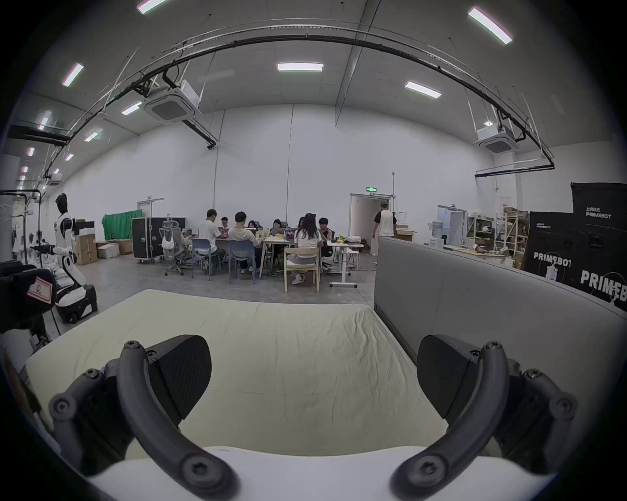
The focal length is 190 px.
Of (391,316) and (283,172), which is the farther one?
(283,172)

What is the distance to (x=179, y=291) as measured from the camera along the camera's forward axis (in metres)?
2.475

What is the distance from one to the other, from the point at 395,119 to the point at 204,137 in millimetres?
6676

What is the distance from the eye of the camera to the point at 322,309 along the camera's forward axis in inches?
48.84

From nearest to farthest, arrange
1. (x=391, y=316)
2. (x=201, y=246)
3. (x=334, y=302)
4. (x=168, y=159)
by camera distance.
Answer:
(x=391, y=316) < (x=334, y=302) < (x=201, y=246) < (x=168, y=159)

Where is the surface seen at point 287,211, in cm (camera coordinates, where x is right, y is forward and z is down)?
(-81.2, 576.0, -125.1)

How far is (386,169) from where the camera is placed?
5.706 meters

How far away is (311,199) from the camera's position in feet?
18.867

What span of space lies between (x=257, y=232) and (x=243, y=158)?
3223mm

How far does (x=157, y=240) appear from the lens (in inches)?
160.94

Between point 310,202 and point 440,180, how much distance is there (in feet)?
17.051

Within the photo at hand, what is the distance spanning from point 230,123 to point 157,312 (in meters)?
6.821

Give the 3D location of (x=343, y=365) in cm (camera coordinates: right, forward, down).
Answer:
(12.6, 68.6, 48.7)

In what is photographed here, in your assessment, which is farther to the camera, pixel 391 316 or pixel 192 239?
pixel 192 239

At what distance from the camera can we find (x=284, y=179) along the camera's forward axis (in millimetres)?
5608

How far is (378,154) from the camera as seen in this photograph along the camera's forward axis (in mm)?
5608

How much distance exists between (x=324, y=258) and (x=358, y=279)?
1228 millimetres

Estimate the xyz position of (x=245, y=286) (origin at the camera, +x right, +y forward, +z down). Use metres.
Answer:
(-1.147, 2.978, 0.601)

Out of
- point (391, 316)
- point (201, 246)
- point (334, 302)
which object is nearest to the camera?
point (391, 316)

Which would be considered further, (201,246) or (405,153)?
(405,153)

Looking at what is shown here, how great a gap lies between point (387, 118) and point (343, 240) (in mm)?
5631

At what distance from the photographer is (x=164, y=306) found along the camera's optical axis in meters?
1.022

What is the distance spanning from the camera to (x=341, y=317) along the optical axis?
3.686ft
